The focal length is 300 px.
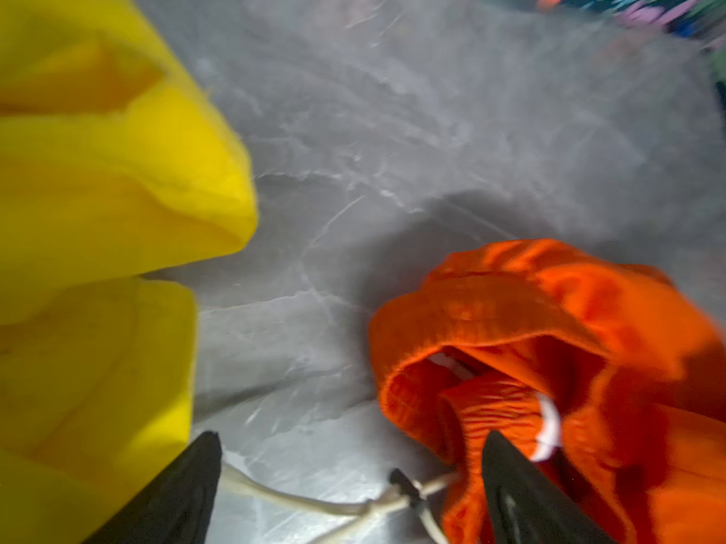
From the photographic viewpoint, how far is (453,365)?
215 millimetres

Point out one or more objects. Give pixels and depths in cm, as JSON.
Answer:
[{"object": "drawstring", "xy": [312, 506], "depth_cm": 18.9}]

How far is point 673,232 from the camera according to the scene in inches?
15.10

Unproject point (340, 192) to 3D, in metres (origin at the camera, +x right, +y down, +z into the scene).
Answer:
(-0.017, -0.054, 0.223)

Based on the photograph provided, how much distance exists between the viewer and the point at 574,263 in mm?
185

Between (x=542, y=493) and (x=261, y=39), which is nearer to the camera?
(x=542, y=493)

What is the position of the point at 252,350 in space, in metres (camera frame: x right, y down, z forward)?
(-0.069, 0.046, 0.187)

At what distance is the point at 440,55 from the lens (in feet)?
0.911

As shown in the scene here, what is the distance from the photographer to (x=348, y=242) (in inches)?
8.68

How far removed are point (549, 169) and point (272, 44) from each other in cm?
27.7

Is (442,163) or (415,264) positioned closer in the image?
(415,264)

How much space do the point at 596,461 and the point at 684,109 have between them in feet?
1.687

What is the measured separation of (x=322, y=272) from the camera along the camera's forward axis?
21.0 cm

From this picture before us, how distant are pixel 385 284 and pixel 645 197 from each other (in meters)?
0.359

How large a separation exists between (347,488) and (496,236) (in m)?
0.221

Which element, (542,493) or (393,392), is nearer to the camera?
(542,493)

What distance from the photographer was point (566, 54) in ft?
1.143

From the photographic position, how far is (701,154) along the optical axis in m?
0.435
